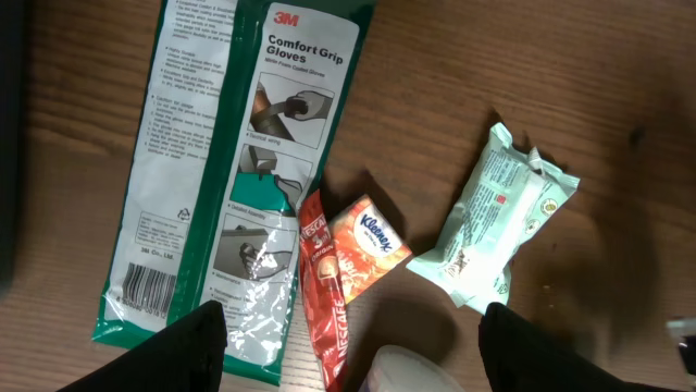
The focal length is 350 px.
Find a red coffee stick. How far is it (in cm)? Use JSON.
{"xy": [320, 278], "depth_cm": 23.2}
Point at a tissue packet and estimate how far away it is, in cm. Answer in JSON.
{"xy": [518, 188], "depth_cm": 24.7}
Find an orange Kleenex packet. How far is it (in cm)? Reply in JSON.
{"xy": [371, 248], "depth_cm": 24.3}
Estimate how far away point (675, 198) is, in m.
0.297
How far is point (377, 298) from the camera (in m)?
0.282
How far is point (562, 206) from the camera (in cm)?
28.8
